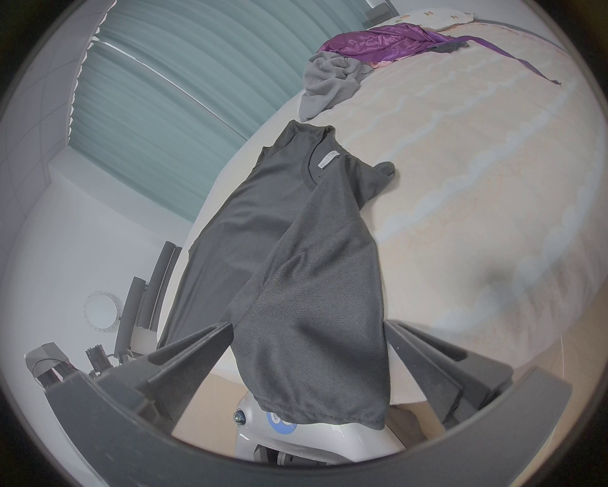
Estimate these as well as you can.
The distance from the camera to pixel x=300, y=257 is 13.6cm.
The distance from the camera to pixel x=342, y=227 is 12.0cm.
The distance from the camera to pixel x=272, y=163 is 32.4cm.
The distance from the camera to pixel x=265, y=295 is 14.6cm.
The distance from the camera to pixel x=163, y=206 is 204.4cm.
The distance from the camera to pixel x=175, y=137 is 128.7cm.
